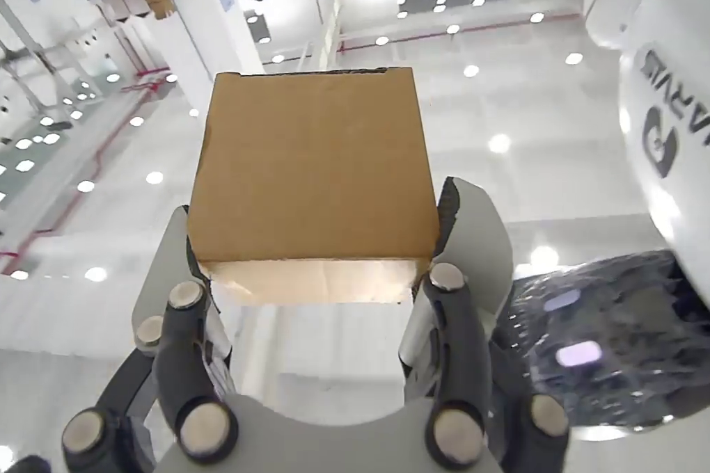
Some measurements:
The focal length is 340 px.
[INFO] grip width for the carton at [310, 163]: 7.6 centimeters
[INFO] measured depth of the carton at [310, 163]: 11.1 centimeters
